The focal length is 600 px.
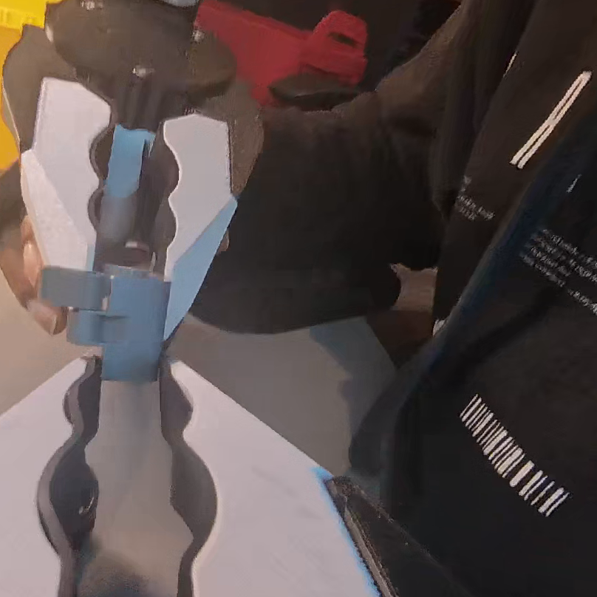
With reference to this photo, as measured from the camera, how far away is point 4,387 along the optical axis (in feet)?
0.827

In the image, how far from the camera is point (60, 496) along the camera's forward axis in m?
0.087

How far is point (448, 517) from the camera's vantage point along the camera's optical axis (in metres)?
0.250

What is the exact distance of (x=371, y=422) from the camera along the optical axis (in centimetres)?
31.8

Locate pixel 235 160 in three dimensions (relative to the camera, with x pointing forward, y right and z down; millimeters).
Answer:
(221, -25, -45)

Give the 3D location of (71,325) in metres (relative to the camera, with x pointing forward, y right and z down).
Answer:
(0.139, -0.055, 0.006)

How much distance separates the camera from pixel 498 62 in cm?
36.3

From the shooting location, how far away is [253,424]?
0.358 ft

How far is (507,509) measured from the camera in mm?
230

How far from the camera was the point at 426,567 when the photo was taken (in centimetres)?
8.2

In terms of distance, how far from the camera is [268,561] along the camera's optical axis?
0.077 meters

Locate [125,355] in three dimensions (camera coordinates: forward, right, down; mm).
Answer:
(136, -41, 14)
